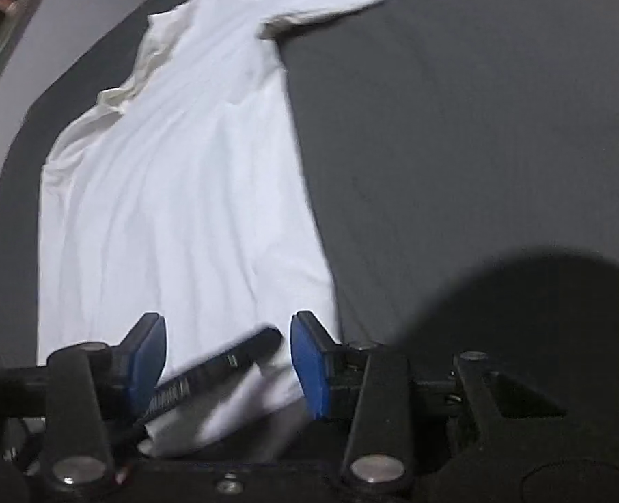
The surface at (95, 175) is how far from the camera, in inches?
The camera is 23.8 inches from the surface at (95, 175).

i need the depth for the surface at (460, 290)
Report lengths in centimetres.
Approximately 26.3 centimetres.

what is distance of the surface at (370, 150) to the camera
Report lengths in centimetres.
The camera is 34.0 centimetres from the surface at (370, 150).

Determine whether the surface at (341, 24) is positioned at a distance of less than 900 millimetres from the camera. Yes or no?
yes

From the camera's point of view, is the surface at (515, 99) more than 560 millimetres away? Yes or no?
no

